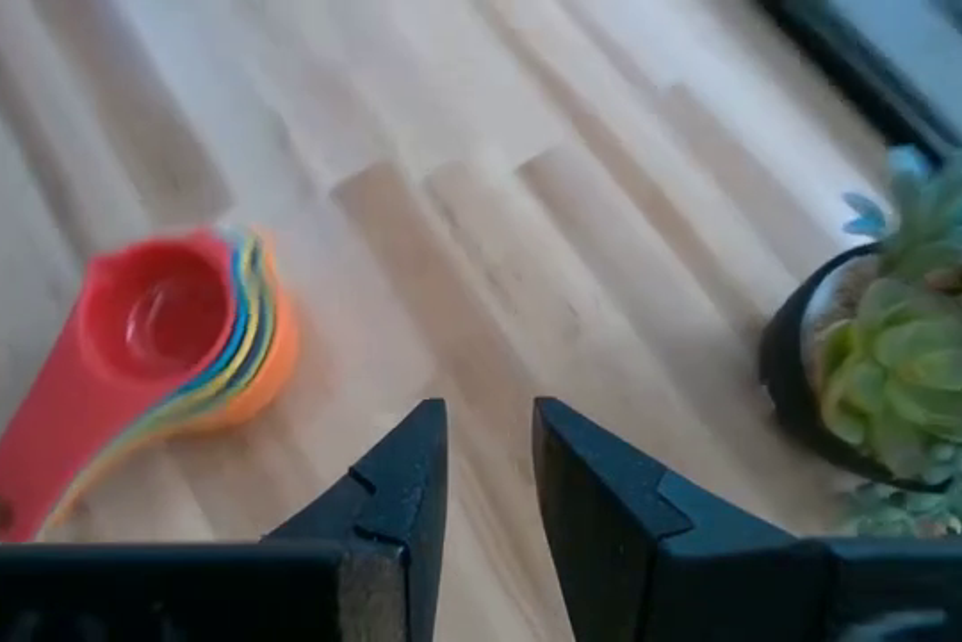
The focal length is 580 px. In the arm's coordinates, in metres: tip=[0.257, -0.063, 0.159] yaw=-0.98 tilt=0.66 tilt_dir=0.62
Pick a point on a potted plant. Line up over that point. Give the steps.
Potted plant: at (879, 355)
Going straight down, the gripper lands at: (472, 470)
Error right in the image ≈ 0.148 m
Error up in the image ≈ 0.036 m
Image right, in the arm's axes = (cos(yaw), sin(yaw)) = (cos(-0.98), sin(-0.98)) = (0.557, -0.830)
Image up, in the arm's axes = (-sin(yaw), cos(yaw)) = (0.830, 0.557)
Move = error right × image right + error up × image up = 0.148 × (0.557, -0.830) + 0.036 × (0.830, 0.557) = (0.112, -0.103) m
Target = tip + move = (0.257, -0.063) + (0.112, -0.103) = (0.369, -0.166) m
Length of the move = √(0.112² + (-0.103)²) = 0.152 m
Lined up to begin with (within 0.02 m)? 0.152 ≥ 0.02, so no
